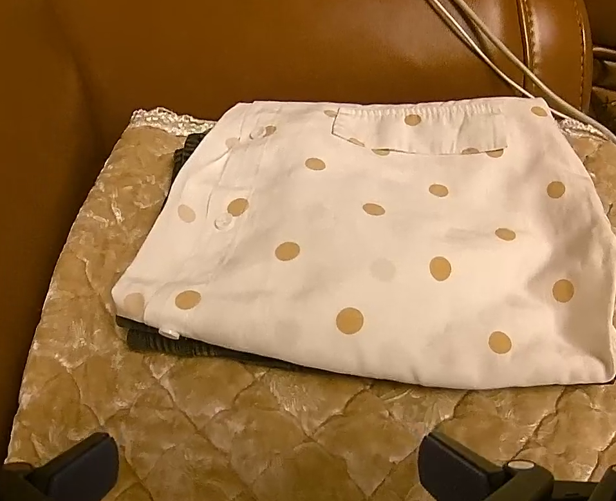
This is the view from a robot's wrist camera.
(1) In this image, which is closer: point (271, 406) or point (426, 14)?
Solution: point (271, 406)
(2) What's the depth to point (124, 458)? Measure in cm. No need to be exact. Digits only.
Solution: 22
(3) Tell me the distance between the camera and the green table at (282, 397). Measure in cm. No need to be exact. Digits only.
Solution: not in the image
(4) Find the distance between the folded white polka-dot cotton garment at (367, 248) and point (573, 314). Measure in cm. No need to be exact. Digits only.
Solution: 12
